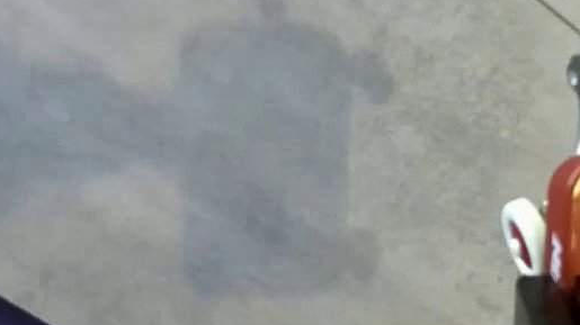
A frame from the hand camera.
20 cm: is the surface at (309, 118) farther than that from the camera? Yes or no?
yes
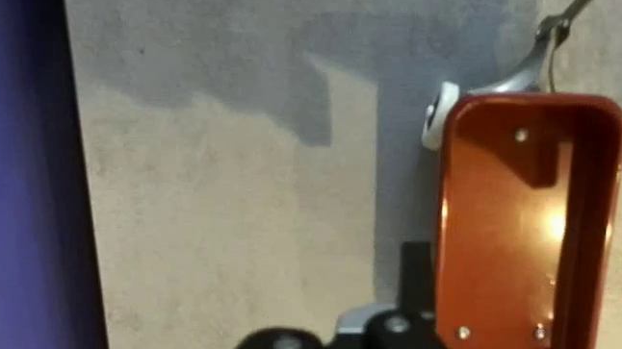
10 cm: is the surface at (367, 150) farther than that from the camera? Yes or no?
yes
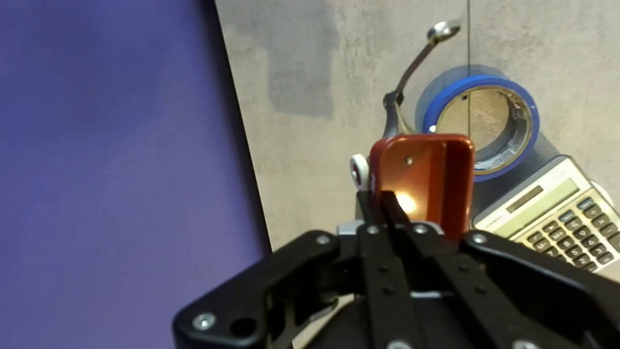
5.1 cm: is the surface at (331, 276) farther than that from the camera? Yes or no?
yes
